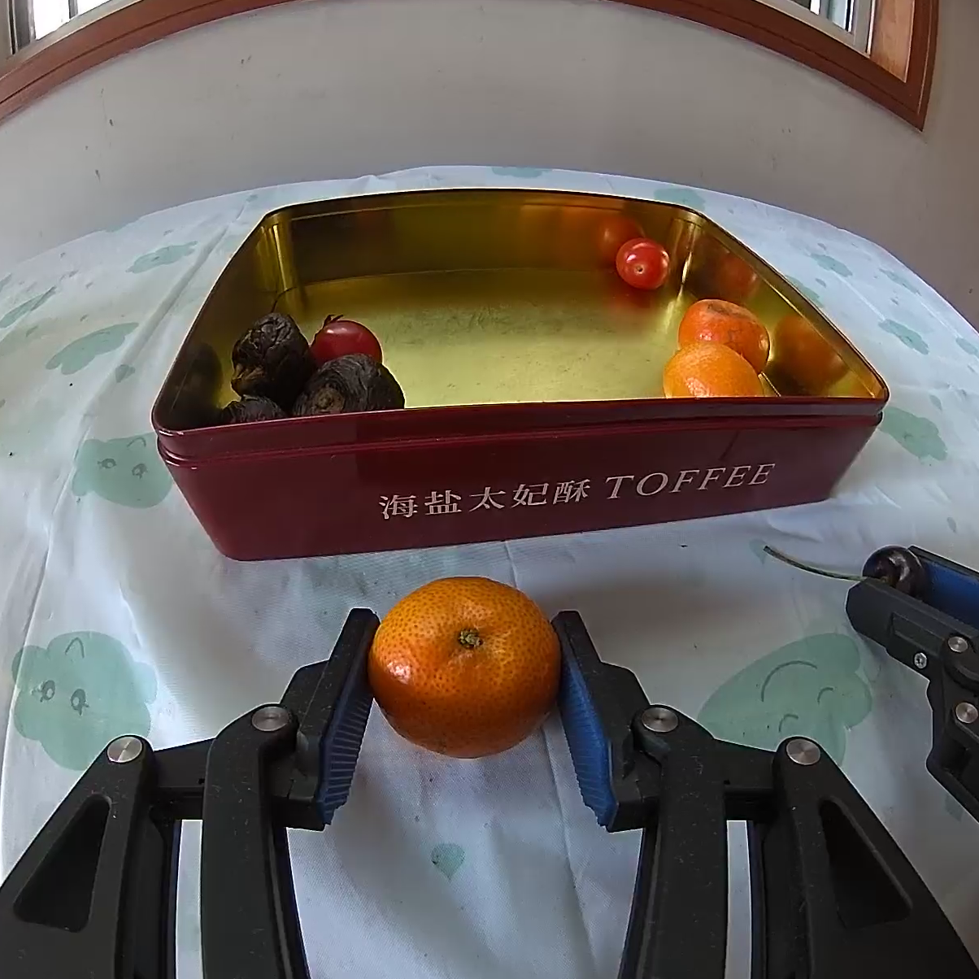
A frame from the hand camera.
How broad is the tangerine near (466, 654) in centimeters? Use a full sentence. The physical width of the tangerine near (466, 654) comes out to 4.0 cm.
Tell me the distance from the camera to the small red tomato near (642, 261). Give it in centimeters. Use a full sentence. Relative to the camera, the small red tomato near (642, 261) sits at a depth of 23.9 cm.
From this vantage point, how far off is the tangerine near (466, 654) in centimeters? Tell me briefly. The depth of the tangerine near (466, 654) is 9.4 cm.
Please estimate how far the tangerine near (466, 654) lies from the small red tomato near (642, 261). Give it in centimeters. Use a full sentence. The 3D distance between the tangerine near (466, 654) and the small red tomato near (642, 261) comes to 23.5 cm.
